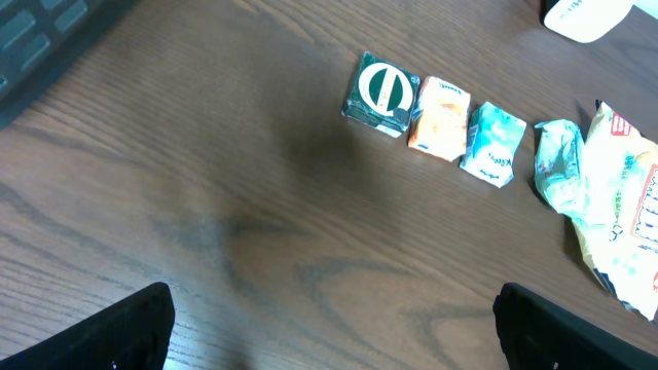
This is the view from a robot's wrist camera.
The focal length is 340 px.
**Question:** Tell me how far it is between the spot at pixel (61, 272) and the spot at pixel (407, 157). Use centimetres.
**Answer:** 29.5

**Question:** hey which is further back, the spot at pixel (144, 22) or the spot at pixel (61, 272)
**Answer:** spot at pixel (144, 22)

**Question:** How much distance lies between the spot at pixel (128, 276) and the spot at pixel (575, 264), point to point? Use centimetres.
**Answer:** 42.6

**Question:** Quick one: depth of the spot at pixel (128, 276)? Use centimetres.
**Answer:** 24.0

**Question:** Depth to the spot at pixel (575, 264), please. Use centimetres.
**Answer:** 35.6

**Question:** farther from camera: the spot at pixel (123, 169) or the spot at pixel (407, 157)?
**Answer:** spot at pixel (407, 157)

**Question:** what is distance of the spot at pixel (313, 255) to the camera
Use centimetres.
**Answer:** 28.1

**Question:** Based on this photo, what's the distance between the spot at pixel (144, 22) and the spot at pixel (313, 255)? Use centimetres.
**Answer:** 25.2

